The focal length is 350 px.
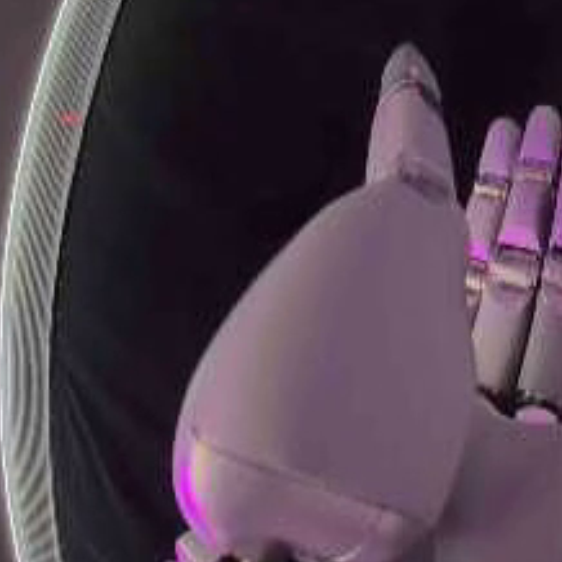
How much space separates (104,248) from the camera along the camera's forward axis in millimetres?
1021

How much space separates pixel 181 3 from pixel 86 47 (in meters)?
0.520

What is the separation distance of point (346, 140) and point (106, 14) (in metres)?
1.222

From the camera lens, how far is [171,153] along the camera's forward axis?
2.894 ft

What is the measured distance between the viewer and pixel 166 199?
0.875 m

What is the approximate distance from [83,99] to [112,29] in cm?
25.5

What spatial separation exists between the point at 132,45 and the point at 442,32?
1.058m

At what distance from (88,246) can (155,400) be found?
1.599ft

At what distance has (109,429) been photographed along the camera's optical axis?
0.953 meters

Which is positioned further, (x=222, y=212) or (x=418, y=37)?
(x=222, y=212)

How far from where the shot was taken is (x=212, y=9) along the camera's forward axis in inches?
34.07

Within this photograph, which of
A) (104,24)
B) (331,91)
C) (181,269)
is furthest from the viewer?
(104,24)

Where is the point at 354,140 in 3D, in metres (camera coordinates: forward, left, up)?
(0.598, -0.129, 0.204)

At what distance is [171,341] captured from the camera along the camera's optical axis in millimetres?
831

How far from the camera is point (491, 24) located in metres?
0.443

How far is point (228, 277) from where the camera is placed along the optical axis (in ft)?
2.448

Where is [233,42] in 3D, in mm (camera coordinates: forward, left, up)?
(800, 144, 467)

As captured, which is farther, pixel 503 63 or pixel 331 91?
pixel 331 91

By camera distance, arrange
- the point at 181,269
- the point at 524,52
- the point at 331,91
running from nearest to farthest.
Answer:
the point at 524,52, the point at 331,91, the point at 181,269

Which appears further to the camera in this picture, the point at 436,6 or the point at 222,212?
the point at 222,212

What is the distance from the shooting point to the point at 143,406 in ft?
2.883

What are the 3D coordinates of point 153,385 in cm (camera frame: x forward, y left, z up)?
(86.1, 32.0, -21.1)

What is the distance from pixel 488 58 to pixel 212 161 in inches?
24.17
